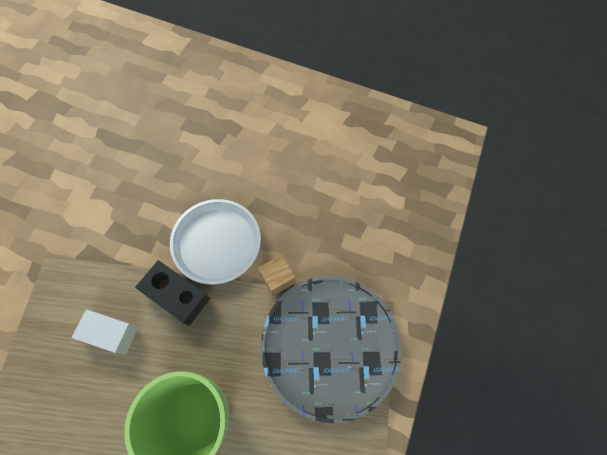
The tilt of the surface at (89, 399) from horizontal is 0°.
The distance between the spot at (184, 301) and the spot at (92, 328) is 10.9 centimeters.
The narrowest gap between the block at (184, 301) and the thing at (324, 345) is 8.1 centimeters.
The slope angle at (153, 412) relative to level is 83°.
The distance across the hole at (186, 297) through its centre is 1.7 centimeters.
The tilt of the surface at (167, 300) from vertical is 90°.
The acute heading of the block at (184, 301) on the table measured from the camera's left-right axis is 34°.
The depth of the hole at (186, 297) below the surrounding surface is 1.5 centimeters.
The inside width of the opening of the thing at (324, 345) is 16.7 centimeters.
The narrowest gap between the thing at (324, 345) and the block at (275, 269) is 0.6 centimeters.
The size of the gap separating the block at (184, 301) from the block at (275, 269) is 7.2 centimeters.
